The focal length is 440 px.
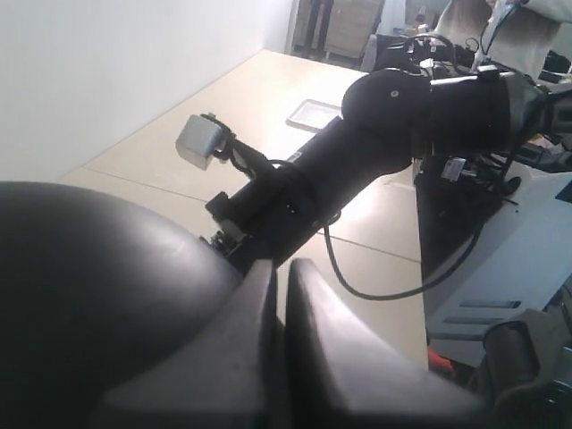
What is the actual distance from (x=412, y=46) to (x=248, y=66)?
0.657 meters

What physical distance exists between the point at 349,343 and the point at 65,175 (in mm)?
774

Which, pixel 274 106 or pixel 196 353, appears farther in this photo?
pixel 274 106

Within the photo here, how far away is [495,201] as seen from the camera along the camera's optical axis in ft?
3.242

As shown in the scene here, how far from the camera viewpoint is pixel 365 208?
83.4 centimetres

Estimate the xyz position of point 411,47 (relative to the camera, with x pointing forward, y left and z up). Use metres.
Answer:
(1.726, -0.496, 0.574)

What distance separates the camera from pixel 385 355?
0.071m

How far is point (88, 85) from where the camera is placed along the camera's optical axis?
74.4 centimetres

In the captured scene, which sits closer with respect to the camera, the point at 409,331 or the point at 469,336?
the point at 409,331

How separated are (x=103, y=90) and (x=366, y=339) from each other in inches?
31.93

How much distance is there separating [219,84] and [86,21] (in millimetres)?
649

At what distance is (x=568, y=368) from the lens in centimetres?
40.4

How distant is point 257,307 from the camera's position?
0.288 feet

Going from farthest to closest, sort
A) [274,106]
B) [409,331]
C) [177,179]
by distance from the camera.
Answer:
1. [274,106]
2. [177,179]
3. [409,331]

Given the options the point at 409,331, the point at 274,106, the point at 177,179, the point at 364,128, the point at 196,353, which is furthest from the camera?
the point at 274,106

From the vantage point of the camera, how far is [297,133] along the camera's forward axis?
108.7 cm

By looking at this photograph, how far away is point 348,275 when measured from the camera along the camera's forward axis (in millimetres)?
672

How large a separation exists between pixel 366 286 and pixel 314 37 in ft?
9.667

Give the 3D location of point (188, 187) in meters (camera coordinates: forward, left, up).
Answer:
(0.795, 0.174, 0.014)

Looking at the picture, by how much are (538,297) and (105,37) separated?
1049 millimetres

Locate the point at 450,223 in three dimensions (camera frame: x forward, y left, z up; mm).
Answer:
(1003, -378, -65)

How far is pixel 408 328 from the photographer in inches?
23.34

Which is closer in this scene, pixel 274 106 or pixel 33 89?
pixel 33 89
